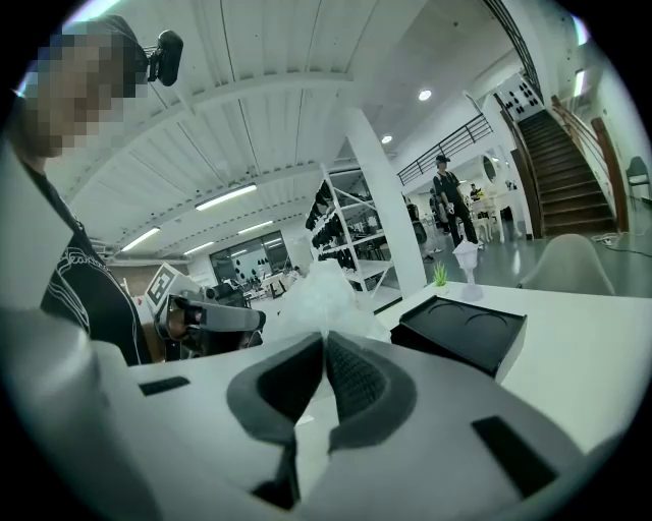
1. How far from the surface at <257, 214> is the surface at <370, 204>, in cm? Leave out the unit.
384.4
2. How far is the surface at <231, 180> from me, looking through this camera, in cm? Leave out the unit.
247.8
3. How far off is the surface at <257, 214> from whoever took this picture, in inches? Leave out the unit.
175.4
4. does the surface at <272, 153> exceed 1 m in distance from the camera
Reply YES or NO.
YES
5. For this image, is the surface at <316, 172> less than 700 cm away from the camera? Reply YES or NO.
YES
